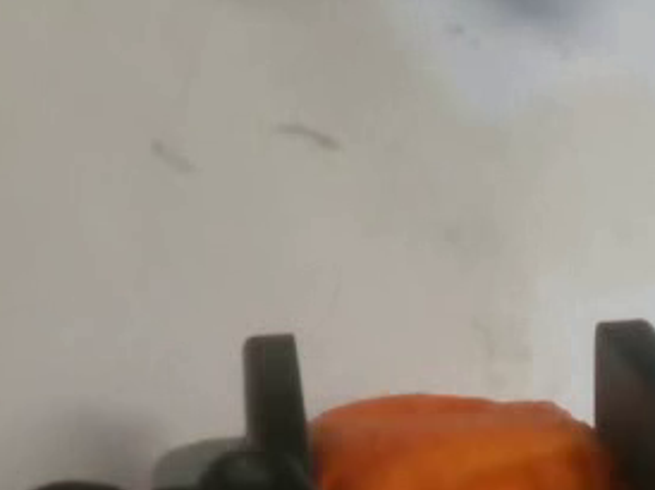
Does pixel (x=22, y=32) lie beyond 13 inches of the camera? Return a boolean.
False

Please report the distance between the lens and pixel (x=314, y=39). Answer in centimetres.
26.5 centimetres.

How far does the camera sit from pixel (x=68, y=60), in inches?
Approximately 10.1 inches.

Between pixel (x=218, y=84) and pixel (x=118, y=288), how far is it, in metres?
About 0.042 metres, straight-line.

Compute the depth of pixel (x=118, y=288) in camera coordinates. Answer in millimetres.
That's 248 millimetres.

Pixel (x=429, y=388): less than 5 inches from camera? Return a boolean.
False

